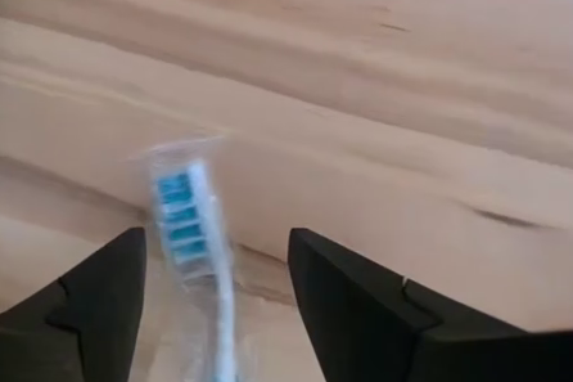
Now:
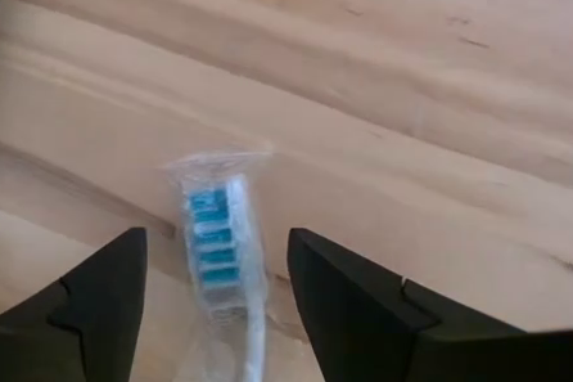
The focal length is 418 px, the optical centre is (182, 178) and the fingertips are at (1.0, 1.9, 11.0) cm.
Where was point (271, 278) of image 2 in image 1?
[235, 246]
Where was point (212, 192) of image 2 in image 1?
[176, 176]
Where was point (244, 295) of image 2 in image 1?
[212, 263]
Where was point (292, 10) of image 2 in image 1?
[235, 8]
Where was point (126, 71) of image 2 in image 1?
[90, 73]
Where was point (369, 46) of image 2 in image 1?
[304, 36]
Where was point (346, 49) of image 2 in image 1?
[284, 39]
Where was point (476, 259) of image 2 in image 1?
[406, 215]
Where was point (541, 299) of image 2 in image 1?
[461, 245]
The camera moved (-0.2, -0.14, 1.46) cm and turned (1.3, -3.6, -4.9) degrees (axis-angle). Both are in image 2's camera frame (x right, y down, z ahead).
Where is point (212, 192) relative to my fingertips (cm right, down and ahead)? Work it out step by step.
In image 1: (176, 176)
Lens distortion: small
Corrected for the turn = (176, 176) rotated by (-1.3, 3.6, 4.9) degrees = (202, 186)
Shift in x = 202 - 212 = -10 px
Pixels from centre = 202 - 182 = 20 px
Depth = (focal length * move right - pixels from centre * move ahead) / shift = (418 * (-0.2) - 20 * 1.46) / (-10) = (-83.6 - 29.2) / (-10) = -112.8 / (-10) = 11.3 cm
Right of the camera = (x - centre x) * depth / focal length = (212 - 182) * 11.3 / 418 = 0.8 cm
Down from the camera = (y - centre y) * depth / focal length = (192 - 178) * 11.3 / 418 = 0.4 cm
Offset = (right, down, depth) - fingertips = (0.8, 0.4, 11.3) - (1.0, 1.9, 11.0) = (-0.2, -1.5, 0.3) cm
Between the fingers? maybe
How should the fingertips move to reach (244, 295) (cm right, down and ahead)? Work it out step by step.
In image 1: (212, 263)
Lens distortion: small
Corrected for the turn = (212, 263) rotated by (-1.3, 3.6, 4.9) degrees = (231, 277)
Shift in y = 277 - 295 = -18 px
Pixels from centre = 277 - 178 = 99 px
Depth = (focal length * move down - pixels from centre * move ahead) / shift = (418 * (-0.14) - 99 * 1.46) / (-18) = (-58.52 - 144.54) / (-18) = -203.06 / (-18) = 11.3 cm
Right of the camera = (x - centre x) * depth / focal length = (244 - 182) * 11.3 / 418 = 1.7 cm
Down from the camera = (y - centre y) * depth / focal length = (295 - 178) * 11.3 / 418 = 3.2 cm
Offset = (right, down, depth) - fingertips = (1.7, 3.2, 11.3) - (1.0, 1.9, 11.0) = (0.7, 1.3, 0.3) cm
Between the fingers? maybe
